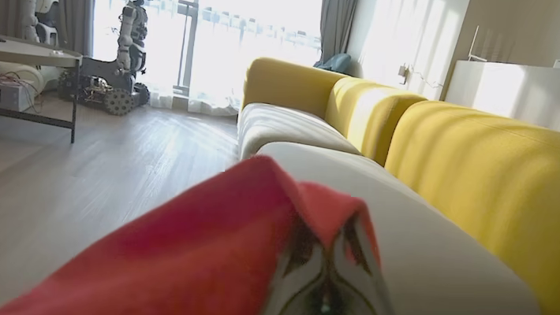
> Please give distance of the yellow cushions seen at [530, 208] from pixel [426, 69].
1.50 meters
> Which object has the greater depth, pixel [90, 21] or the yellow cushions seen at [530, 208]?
Pixel [90, 21]
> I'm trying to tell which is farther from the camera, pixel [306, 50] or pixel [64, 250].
Pixel [306, 50]
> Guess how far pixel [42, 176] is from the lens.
1.81 meters
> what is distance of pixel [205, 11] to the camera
3.80 meters
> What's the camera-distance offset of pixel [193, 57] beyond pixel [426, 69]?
1.67 meters
